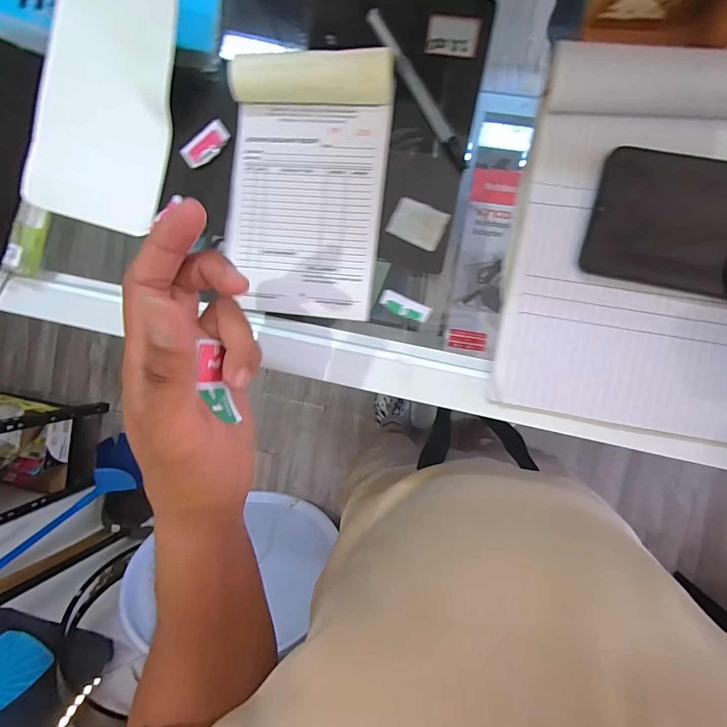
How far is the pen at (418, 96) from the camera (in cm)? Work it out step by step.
Opposite edges: (370, 10), (465, 167)
Real span across the line of sight ≈ 12.2 cm
Span in the image = sqrt((465 - 370)^2 + (167 - 10)^2) = 184 px
Focal length ≈ 400 px
Distance from the camera = focal length * real span / span in the image = 400 * 12.2 / 184 = 26.5 cm
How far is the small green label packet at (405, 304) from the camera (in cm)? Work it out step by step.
Opposite edges: (380, 296), (429, 318)
Real span across the line of sight ≈ 3.7 cm
Span in the image = sqrt((429 - 380)^2 + (318 - 296)^2) = 54 px
Distance from the camera = focal length * real span / span in the image = 400 * 3.7 / 54 = 27.4 cm
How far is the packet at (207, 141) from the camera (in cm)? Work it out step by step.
Opposite edges: (185, 163), (226, 128)
Real span across the line of sight ≈ 4.0 cm
Span in the image = sqrt((226 - 185)^2 + (163 - 128)^2) = 54 px
Distance from the camera = focal length * real span / span in the image = 400 * 4.0 / 54 = 29.6 cm
